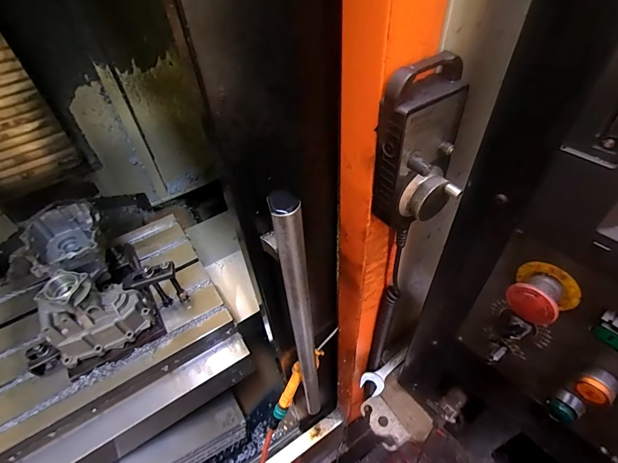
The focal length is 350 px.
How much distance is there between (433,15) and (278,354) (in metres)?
0.58

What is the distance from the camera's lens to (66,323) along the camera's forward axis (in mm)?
785

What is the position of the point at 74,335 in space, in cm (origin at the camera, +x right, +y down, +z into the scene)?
(-54.9, 24.3, 80.7)

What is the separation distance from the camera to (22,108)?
3.802ft

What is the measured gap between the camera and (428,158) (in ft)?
1.04

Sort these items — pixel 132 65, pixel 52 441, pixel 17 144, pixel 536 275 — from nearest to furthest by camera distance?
pixel 536 275
pixel 52 441
pixel 17 144
pixel 132 65

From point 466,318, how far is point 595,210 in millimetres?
206

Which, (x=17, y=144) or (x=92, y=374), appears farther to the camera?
(x=17, y=144)

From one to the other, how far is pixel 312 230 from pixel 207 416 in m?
0.88

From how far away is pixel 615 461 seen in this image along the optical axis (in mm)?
336

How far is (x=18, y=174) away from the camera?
1.23 m

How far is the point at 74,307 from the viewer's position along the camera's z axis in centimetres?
77.7

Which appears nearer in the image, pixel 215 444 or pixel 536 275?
pixel 536 275

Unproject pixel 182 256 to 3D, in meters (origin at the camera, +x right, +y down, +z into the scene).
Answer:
(-0.410, 0.083, 1.123)

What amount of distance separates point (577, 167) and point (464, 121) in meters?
0.15

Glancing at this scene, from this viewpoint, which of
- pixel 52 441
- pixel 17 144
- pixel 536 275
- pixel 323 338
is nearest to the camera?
pixel 536 275

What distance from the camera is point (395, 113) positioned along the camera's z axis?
0.27 meters

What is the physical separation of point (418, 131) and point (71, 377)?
969 millimetres

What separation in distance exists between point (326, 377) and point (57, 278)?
0.70m

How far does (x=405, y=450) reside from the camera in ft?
4.22

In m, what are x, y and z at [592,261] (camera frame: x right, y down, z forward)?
(0.207, 0.022, 0.253)

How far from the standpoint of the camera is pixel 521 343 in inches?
14.24

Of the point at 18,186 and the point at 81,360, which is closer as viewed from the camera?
the point at 81,360
